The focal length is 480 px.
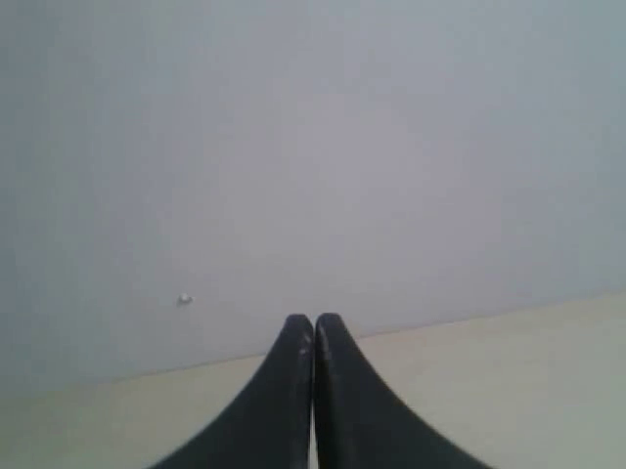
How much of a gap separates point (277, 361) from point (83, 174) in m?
0.69

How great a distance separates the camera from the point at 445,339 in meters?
0.65

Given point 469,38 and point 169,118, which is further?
point 169,118

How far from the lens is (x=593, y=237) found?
22.72 inches

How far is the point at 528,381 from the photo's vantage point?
540 millimetres

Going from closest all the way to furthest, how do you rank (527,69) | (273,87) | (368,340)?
(527,69)
(273,87)
(368,340)

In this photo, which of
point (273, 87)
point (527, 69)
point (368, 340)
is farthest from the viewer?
point (368, 340)

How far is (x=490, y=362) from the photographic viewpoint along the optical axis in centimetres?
58.4

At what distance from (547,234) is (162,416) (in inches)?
23.22

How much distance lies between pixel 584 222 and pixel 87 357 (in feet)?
2.60

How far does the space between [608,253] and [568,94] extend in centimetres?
20.4

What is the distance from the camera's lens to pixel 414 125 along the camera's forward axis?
56.5 centimetres

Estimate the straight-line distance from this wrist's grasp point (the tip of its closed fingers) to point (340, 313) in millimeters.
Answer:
594

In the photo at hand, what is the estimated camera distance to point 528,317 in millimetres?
632

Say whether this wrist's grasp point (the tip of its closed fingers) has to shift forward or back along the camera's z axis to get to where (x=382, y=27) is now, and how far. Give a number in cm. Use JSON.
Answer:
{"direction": "forward", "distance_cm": 40.8}

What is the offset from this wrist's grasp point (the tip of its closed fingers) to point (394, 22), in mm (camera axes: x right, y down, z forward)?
(88, -243, 403)

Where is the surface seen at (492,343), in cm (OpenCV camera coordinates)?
(22.8, 16.0, 61.2)

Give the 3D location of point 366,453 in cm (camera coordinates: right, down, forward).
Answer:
(0.7, 3.1, 6.4)

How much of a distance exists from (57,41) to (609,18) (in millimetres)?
634

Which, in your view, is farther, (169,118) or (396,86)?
(169,118)

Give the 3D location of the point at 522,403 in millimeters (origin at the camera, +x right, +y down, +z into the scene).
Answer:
(224, 198, 517)

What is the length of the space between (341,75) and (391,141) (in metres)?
0.10

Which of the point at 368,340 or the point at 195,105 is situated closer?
the point at 195,105

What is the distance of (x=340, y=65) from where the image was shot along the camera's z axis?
557mm

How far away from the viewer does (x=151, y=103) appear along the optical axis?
2.067 feet

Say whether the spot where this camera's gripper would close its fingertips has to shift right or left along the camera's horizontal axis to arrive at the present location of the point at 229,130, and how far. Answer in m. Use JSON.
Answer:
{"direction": "left", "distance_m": 0.107}

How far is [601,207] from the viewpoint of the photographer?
22.04 inches
